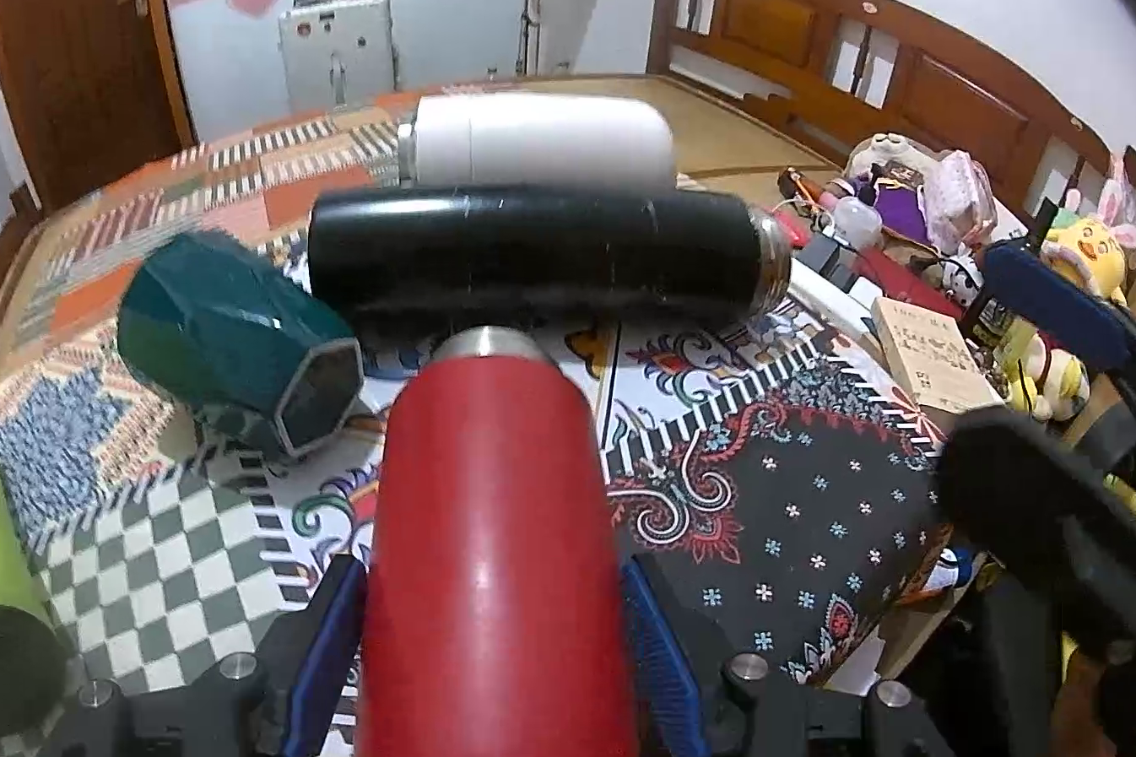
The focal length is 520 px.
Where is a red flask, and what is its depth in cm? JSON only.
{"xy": [497, 705], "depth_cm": 7.8}
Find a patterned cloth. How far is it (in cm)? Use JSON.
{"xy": [104, 469], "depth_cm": 18.7}
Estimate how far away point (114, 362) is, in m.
0.234
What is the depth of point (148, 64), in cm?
152.9
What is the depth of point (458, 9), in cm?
162.0
